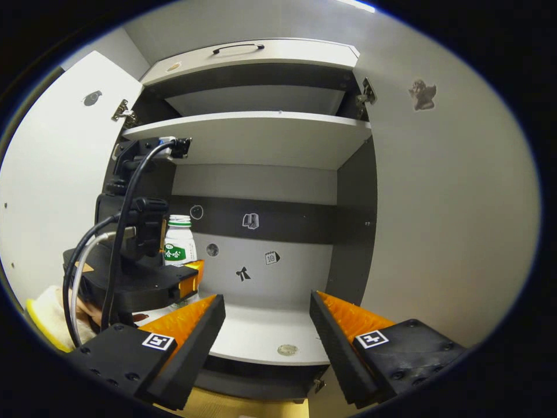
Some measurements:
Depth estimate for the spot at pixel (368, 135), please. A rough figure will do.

27 centimetres

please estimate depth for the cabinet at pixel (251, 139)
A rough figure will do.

33 centimetres

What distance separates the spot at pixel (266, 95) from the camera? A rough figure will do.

38 centimetres

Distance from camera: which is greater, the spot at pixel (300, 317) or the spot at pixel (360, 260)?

the spot at pixel (300, 317)

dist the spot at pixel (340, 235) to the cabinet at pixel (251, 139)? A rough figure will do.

31 centimetres

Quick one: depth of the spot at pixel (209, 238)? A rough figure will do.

47 centimetres

